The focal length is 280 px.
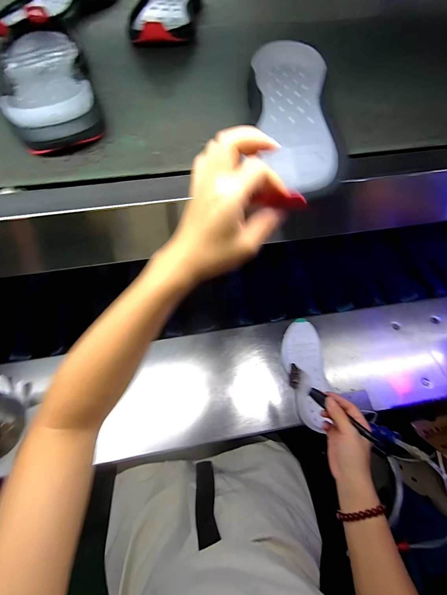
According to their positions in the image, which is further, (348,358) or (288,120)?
(348,358)

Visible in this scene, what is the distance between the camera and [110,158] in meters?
0.353

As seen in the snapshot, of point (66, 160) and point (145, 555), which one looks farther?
point (145, 555)

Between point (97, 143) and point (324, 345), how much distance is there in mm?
607

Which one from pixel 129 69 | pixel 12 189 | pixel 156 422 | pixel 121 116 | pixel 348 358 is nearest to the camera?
pixel 12 189

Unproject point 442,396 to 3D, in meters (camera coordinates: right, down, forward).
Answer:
(0.484, 0.220, 0.613)

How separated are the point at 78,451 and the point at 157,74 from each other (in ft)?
1.975

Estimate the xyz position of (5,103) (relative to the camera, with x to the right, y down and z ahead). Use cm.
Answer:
(-24.9, -22.2, 31.7)

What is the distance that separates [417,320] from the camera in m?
0.703

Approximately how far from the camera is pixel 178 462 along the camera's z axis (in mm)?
582

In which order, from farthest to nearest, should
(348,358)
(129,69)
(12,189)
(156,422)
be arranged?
(156,422) → (348,358) → (129,69) → (12,189)

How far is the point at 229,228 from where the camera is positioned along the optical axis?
222 millimetres

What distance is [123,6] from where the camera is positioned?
56.5 centimetres

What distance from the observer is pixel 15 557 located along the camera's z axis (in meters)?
0.180

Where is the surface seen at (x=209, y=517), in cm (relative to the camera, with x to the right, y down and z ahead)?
(-2.0, 30.8, 38.7)

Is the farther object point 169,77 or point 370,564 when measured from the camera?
point 169,77

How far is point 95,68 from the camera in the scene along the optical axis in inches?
18.69

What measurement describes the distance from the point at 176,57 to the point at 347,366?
732mm

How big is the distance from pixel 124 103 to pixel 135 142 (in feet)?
0.342

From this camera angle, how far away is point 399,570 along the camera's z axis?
31.2 cm

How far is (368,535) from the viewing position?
33.5 cm

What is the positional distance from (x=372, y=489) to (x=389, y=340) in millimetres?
389

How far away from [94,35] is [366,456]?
82.6 centimetres
